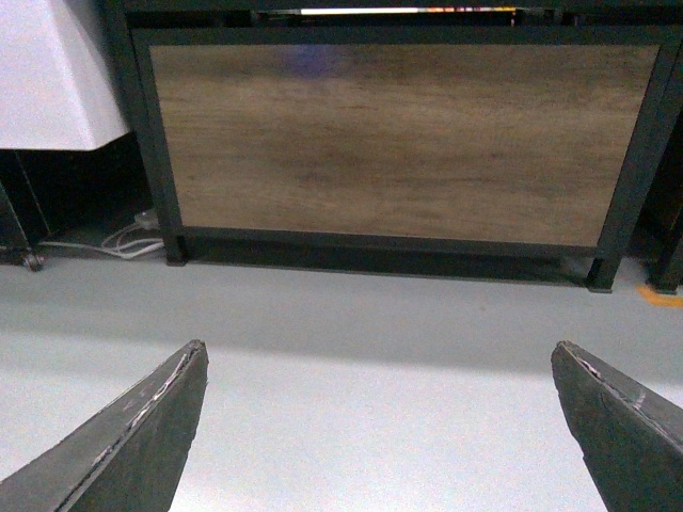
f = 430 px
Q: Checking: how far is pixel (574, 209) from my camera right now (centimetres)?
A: Estimated at 89.8 cm.
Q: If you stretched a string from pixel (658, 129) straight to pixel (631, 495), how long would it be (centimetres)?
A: About 96.1 cm, straight-line.
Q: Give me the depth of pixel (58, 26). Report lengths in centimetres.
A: Approximately 76.5 cm.
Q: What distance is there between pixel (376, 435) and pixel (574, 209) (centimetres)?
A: About 62.7 cm.
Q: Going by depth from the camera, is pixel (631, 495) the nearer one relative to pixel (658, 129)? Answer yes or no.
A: Yes.
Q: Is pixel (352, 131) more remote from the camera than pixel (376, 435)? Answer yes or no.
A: Yes.
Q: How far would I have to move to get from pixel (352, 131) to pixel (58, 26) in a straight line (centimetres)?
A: Just about 57.0 cm.
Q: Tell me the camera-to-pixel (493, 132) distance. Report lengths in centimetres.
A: Around 83.6 cm.
